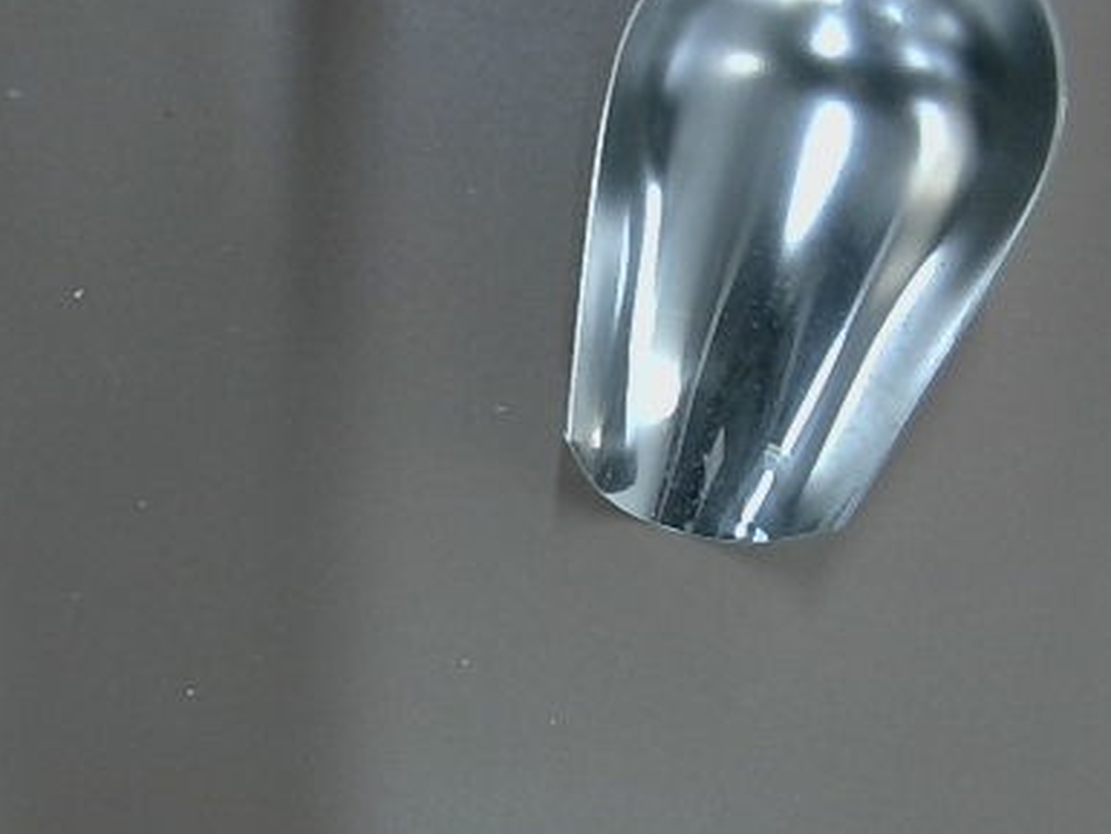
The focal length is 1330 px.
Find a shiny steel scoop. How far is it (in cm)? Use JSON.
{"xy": [835, 99], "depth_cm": 29.6}
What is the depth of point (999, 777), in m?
0.331
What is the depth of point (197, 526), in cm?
33.4
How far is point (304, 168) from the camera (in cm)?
33.0
